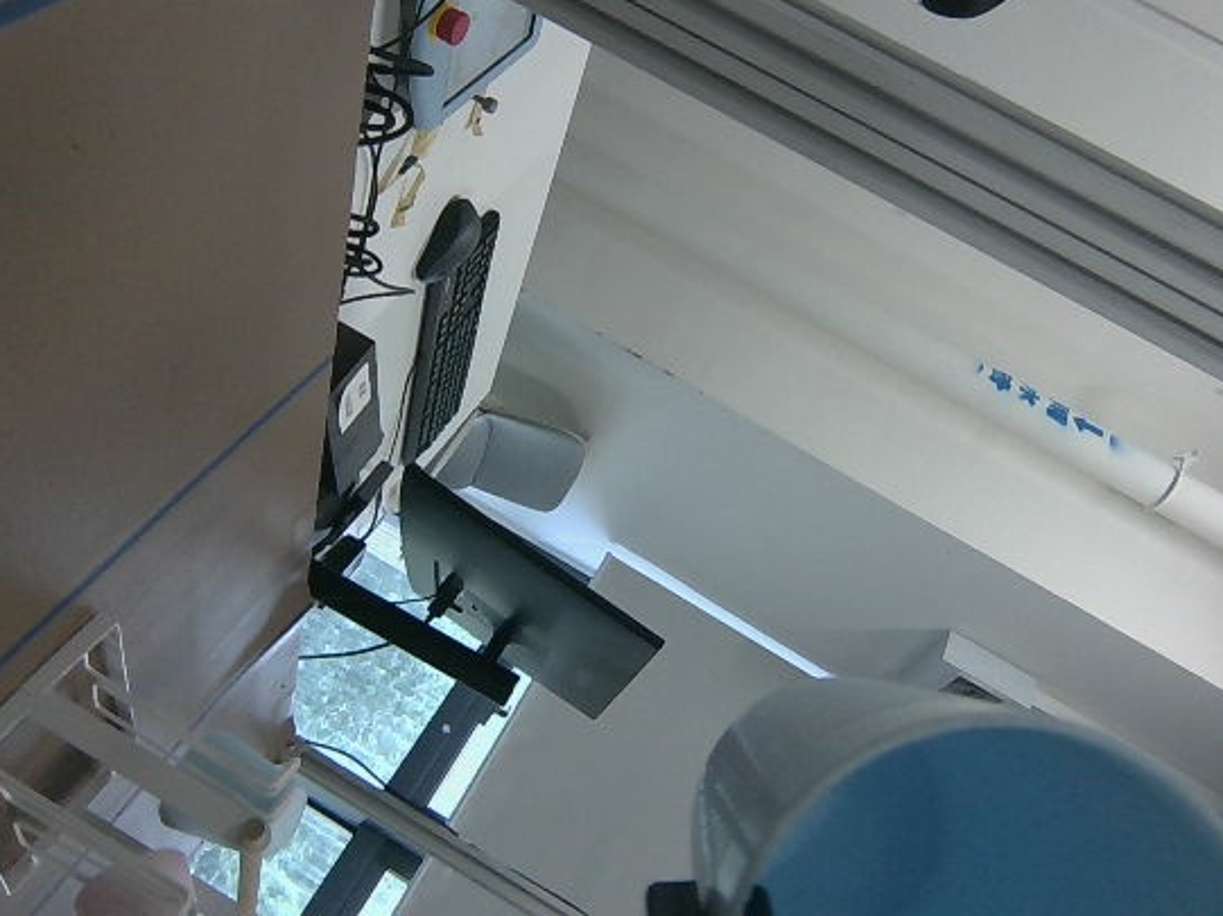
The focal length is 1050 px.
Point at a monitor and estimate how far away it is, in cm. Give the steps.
Position in the image: (536, 616)
Opposite edges: (400, 513), (627, 685)
Span in the image = √((627 − 400)² + (685 − 513)²) = 285 px
Real span ≈ 32.1 cm
Depth = focal length × real span / span in the image = 1050 × 32.1 / 285 = 118.3 cm
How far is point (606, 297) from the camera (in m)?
2.540
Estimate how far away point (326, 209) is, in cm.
67.4
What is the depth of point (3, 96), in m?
0.385
